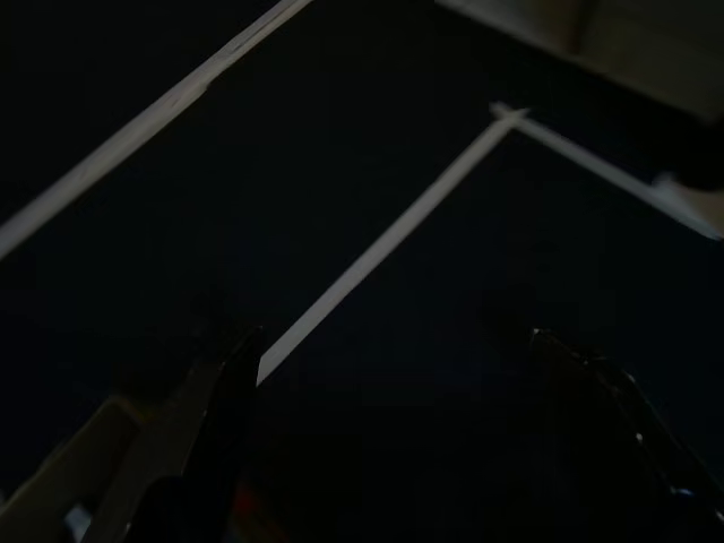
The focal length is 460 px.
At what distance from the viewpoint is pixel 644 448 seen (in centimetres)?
7.3

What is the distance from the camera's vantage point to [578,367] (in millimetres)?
94

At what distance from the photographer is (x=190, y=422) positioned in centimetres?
7.4

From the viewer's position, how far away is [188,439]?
2.79 inches

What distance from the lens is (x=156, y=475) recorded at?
2.66 inches

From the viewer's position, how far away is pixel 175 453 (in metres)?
0.07

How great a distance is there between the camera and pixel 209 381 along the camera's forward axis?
8.3 centimetres
